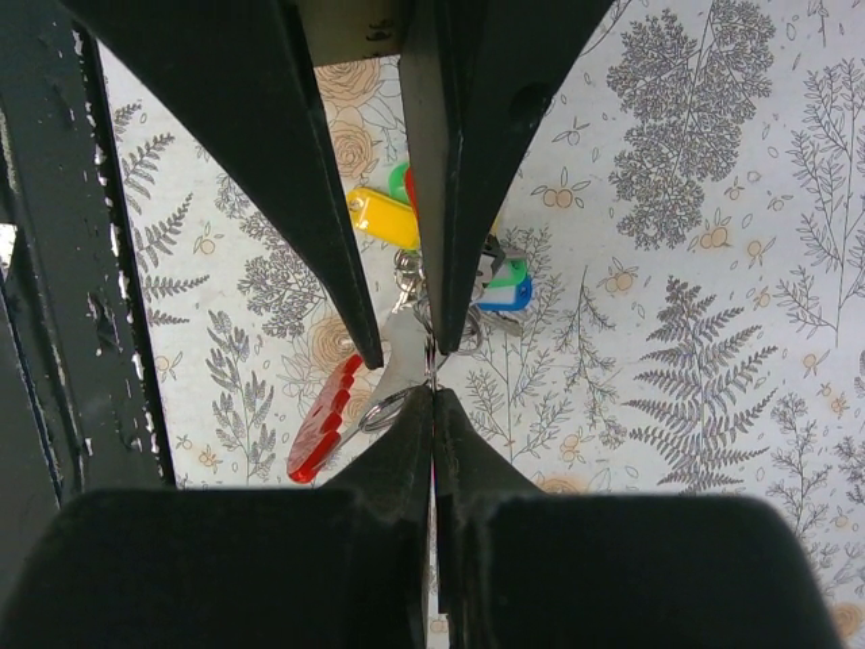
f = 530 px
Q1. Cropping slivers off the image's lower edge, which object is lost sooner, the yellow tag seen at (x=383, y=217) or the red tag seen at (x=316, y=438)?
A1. The red tag

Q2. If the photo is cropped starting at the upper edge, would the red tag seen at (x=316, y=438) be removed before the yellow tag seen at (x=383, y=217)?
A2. No

